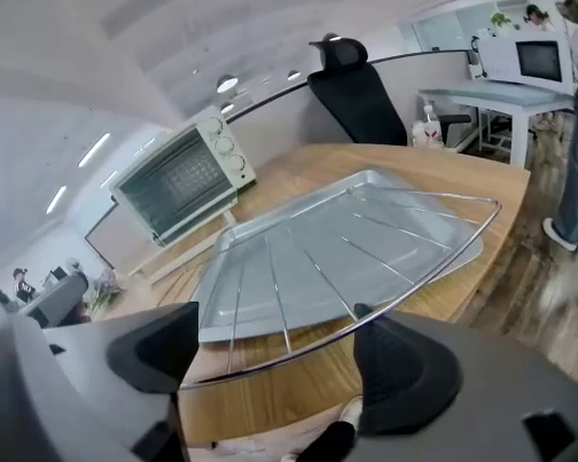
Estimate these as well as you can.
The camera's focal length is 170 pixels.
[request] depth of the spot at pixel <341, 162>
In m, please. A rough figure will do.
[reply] 0.38 metres or so.
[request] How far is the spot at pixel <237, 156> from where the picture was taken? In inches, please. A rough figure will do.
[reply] That's 18 inches.
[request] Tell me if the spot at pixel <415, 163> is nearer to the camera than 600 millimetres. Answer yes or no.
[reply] yes
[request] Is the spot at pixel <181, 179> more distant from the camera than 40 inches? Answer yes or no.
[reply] no
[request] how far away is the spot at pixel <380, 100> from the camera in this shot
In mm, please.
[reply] 671 millimetres from the camera.
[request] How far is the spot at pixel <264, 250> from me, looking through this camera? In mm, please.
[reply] Estimated at 254 millimetres.
